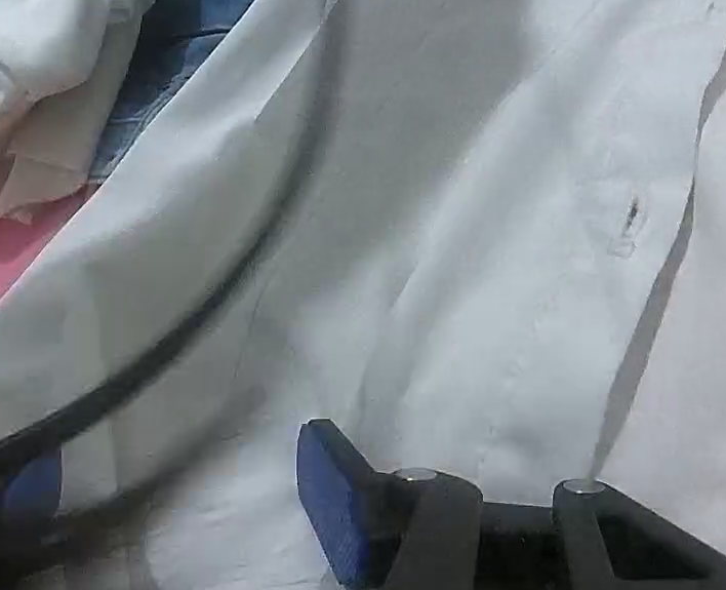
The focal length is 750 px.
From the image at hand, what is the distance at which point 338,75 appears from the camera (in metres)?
0.190

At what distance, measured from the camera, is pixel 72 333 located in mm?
168

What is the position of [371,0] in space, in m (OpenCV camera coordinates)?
(0.005, -0.078, 0.190)

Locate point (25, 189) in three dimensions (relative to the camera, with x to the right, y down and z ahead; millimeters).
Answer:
(-162, -50, 333)

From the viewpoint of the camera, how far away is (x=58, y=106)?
12.14 inches

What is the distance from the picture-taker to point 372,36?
0.189 meters

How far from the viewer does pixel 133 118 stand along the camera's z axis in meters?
0.322

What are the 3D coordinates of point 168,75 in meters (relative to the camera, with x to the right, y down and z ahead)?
(-0.089, -0.103, 0.331)

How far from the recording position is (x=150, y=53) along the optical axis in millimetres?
338

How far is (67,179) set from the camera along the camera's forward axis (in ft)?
1.066

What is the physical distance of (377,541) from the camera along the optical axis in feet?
0.300

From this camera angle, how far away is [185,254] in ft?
0.578
